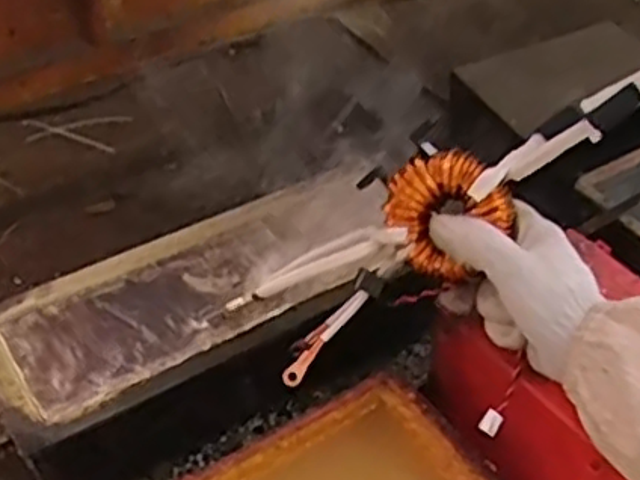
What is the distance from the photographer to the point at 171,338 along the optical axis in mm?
613

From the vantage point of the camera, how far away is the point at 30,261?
0.806 meters

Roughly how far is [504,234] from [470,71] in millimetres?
433

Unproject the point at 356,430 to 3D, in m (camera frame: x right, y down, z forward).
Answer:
(0.025, 0.128, 0.578)

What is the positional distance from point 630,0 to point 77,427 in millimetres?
997

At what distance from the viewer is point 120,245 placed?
0.828 metres

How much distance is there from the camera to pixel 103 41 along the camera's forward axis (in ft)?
3.512

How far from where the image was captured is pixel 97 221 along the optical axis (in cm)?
84.6

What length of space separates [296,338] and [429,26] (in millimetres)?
673

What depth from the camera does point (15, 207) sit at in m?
0.846

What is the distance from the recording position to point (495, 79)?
0.894 m

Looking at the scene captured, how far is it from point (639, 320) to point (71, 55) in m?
0.795

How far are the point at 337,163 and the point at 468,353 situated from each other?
0.641 ft

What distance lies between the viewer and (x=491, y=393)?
1.859 ft

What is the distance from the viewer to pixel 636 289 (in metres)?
0.588

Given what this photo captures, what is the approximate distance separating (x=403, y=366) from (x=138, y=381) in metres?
0.214

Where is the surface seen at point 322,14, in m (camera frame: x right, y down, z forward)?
(0.006, -0.288, 1.154)

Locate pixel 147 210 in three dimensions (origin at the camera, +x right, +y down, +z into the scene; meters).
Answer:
(-0.162, -0.027, 0.863)
